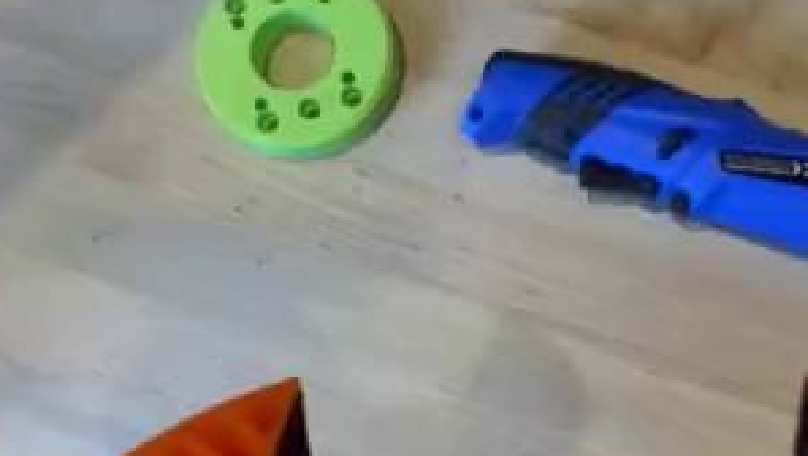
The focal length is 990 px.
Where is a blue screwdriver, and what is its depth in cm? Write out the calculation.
Pixel: (679, 150)
Endpoints: (715, 226), (749, 106)
Size in the image = √((749 - 715)² + (226 - 106)²) = 125 px
Real size ≈ 5.2 cm
Depth = focal length × real size / size in the image = 990 × 5.2 / 125 = 41.2 cm
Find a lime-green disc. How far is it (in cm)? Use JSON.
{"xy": [299, 123], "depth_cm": 43.3}
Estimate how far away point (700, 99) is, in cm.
41.5
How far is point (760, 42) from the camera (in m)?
0.451
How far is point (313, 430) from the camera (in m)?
0.429
